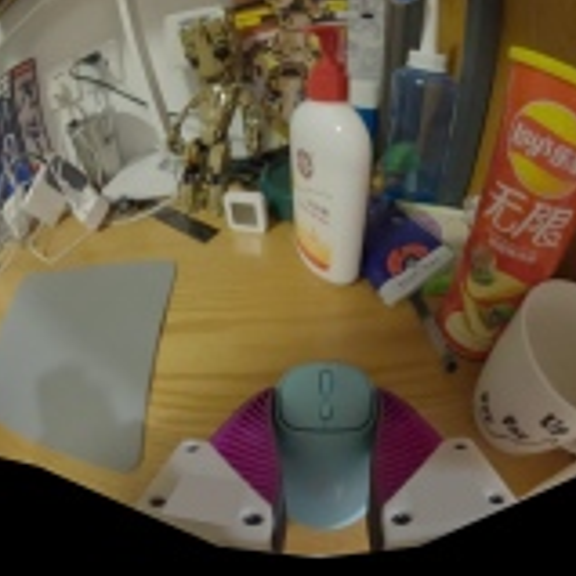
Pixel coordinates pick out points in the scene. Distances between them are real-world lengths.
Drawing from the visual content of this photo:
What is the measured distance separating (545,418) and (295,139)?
0.23 m

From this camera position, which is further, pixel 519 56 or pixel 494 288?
pixel 494 288

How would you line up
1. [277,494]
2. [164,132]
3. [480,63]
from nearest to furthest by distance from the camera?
[277,494] → [480,63] → [164,132]

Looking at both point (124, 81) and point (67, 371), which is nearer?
point (67, 371)

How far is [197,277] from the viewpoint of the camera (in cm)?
29.6

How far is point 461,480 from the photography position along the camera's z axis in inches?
2.87

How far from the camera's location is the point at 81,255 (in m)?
0.34

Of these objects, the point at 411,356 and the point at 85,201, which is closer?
the point at 411,356

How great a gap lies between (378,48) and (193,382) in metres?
0.42

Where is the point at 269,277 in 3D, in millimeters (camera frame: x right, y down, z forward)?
(-17, -10, 289)

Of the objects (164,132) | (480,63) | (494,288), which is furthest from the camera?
(164,132)

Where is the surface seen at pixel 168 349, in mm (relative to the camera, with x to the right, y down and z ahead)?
(-98, 51, 243)

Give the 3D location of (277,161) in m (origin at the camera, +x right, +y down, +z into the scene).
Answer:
(-0.016, -0.157, 0.372)

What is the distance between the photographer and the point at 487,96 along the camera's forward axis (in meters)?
0.21

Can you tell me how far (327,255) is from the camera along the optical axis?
25.0 centimetres

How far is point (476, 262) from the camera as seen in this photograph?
0.17 meters

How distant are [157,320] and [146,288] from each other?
4.6 centimetres

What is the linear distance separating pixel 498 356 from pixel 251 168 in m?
0.35

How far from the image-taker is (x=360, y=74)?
13.11 inches

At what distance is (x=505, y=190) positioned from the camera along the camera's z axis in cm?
12.8

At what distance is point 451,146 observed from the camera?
27.4 centimetres

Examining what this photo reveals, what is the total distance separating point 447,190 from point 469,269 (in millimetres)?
169

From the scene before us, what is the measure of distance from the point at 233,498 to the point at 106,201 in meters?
0.41
